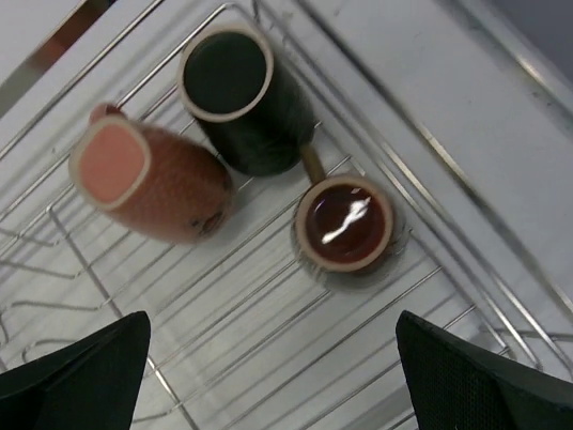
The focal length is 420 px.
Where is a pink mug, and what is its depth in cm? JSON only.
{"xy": [148, 177], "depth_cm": 20.0}
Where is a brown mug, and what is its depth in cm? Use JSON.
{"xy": [344, 225], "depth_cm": 18.0}
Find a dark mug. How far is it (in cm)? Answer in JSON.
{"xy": [244, 91], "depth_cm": 19.9}
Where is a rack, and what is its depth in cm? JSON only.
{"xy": [244, 354], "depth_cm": 30.1}
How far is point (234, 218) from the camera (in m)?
0.309
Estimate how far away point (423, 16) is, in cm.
28.2
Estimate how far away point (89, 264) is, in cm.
33.3
